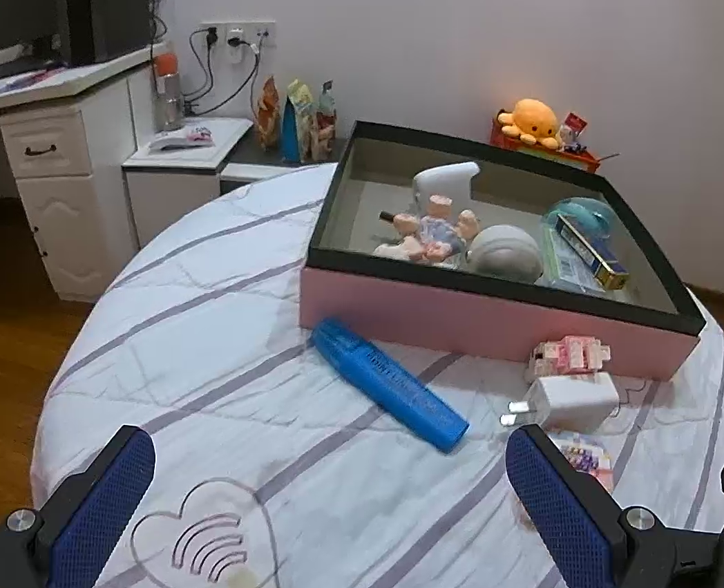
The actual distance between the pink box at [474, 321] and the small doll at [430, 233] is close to 59 mm.
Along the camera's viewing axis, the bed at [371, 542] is 161 mm out.
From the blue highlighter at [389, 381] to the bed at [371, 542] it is 84 mm.
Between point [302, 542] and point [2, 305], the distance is 1553 mm.
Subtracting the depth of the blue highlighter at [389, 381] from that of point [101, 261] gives 846 mm.
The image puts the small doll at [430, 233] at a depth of 255 mm.
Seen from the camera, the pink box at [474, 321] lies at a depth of 240 mm.
